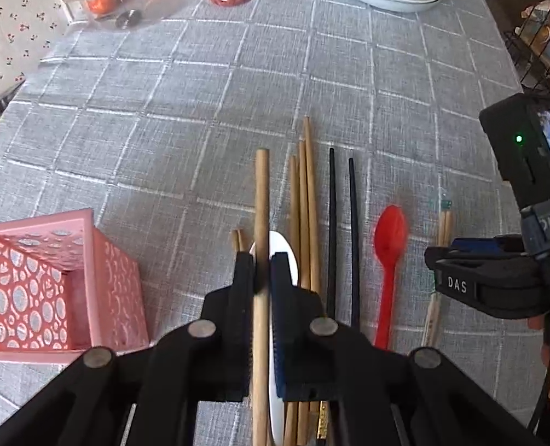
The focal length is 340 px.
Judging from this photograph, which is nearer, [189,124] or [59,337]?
[59,337]

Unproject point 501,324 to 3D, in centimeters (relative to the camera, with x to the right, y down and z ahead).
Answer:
(19.5, 9.5, 23.4)

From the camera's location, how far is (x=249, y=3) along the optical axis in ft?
1.12

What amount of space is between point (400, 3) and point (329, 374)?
1.352 feet

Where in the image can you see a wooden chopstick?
(260, 206)

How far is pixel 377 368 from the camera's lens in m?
0.07

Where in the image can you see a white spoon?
(284, 248)

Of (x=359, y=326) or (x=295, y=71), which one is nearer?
(x=359, y=326)

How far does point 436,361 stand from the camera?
0.07m

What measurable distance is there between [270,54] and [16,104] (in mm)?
293

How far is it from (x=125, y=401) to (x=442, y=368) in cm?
7.6

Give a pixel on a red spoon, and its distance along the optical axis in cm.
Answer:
(389, 238), 24.7 cm

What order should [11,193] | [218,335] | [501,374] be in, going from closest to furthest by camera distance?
1. [218,335]
2. [501,374]
3. [11,193]

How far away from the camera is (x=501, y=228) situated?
264mm

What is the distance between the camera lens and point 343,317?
23.6 cm

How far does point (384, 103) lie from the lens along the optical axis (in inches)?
11.82

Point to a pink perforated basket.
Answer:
[56,293]

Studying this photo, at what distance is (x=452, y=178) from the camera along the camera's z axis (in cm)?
27.8

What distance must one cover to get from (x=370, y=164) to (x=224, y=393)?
242 mm

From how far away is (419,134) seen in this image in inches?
11.50

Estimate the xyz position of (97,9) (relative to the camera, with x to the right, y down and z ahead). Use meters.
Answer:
(-0.220, -0.257, 0.309)
